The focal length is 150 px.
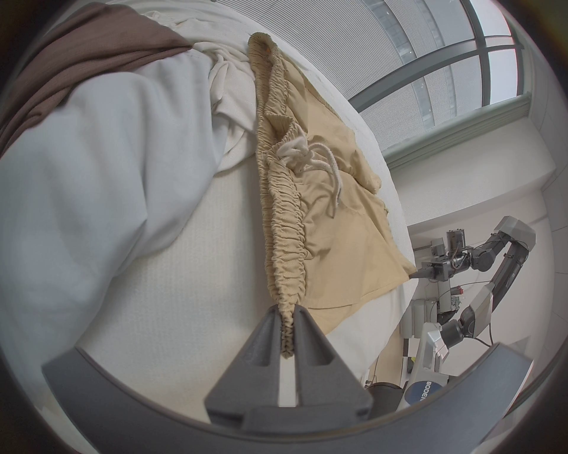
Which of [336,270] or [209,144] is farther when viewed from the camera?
[336,270]

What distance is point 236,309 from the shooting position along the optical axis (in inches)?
3.69

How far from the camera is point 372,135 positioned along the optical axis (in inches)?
45.63

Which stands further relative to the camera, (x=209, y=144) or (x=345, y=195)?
(x=345, y=195)

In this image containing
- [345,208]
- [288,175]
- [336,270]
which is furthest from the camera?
[345,208]

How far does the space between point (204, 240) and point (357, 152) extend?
304 mm

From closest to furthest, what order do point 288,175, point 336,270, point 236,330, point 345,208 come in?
point 236,330
point 288,175
point 336,270
point 345,208

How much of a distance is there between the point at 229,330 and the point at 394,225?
2.182ft

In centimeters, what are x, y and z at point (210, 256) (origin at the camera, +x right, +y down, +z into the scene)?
(-4.9, 2.0, 9.5)

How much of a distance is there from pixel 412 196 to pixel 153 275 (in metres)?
2.225

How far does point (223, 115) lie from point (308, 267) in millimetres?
141

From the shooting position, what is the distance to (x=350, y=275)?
177 mm

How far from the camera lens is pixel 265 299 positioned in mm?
111

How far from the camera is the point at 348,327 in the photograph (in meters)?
0.170

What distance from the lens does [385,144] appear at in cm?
140.2

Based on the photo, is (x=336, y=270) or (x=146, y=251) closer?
(x=146, y=251)

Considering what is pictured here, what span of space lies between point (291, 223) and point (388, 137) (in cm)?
191.9

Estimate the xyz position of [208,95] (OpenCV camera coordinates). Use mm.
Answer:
(-62, -109, 94)

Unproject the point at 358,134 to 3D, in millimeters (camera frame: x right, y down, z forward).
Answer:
(334, -410, 570)

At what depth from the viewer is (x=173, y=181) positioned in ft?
0.238

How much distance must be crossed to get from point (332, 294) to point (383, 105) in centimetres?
165.6

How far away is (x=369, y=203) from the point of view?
294 millimetres

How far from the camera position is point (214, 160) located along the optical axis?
0.104m
